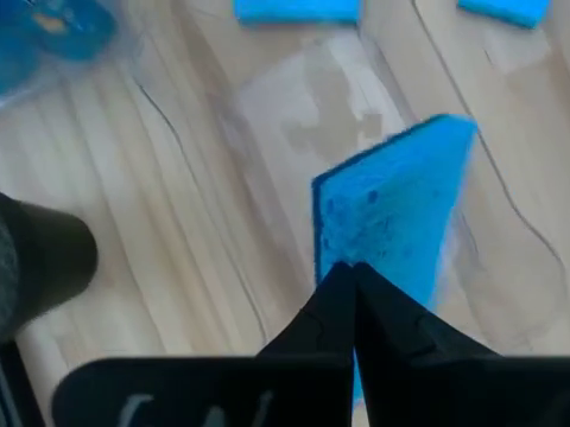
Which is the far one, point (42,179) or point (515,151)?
Probably point (42,179).
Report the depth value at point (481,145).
Estimated at 29.0 cm.
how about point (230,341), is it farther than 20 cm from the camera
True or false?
true
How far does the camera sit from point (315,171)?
31.6 cm or so.
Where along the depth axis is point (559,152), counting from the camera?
Estimated at 27.8 cm.
